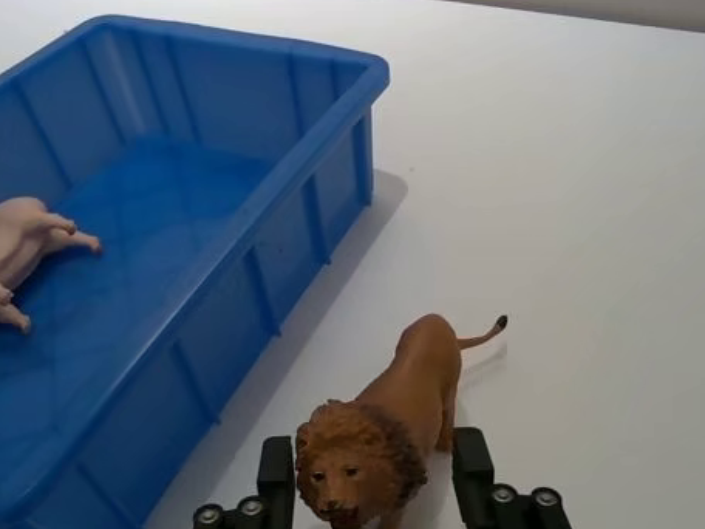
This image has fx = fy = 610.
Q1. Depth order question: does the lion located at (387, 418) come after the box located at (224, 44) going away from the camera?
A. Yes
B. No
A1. B.

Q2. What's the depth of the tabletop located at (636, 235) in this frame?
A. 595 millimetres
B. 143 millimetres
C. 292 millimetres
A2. C.

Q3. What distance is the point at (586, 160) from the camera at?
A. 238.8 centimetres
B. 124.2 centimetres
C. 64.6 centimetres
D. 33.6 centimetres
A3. D.

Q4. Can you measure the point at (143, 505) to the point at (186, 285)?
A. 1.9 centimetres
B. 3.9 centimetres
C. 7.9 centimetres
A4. C.

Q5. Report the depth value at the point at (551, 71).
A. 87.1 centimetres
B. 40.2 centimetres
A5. B.

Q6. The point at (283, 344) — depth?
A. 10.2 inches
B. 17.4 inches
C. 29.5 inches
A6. A.

